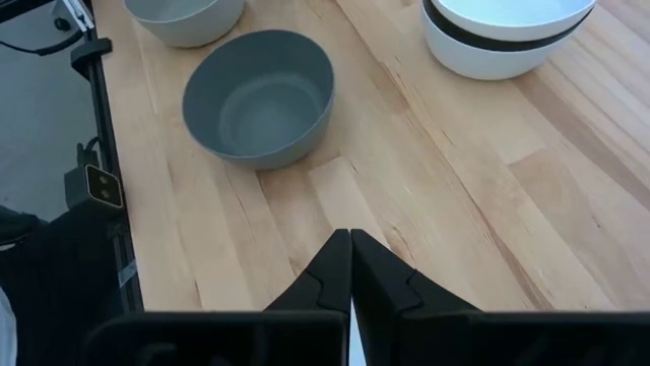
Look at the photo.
> Taking x to grow rightward, would the offset dx = x_object - x_centre for the white bowl at (481, 64) be negative or positive?
(a) positive
(b) negative
(a) positive
> If the gripper is at the image centre, which way, right or left, must it move in the image to reach the white bowl at (481, 64)?
(a) right
(b) left
(a) right
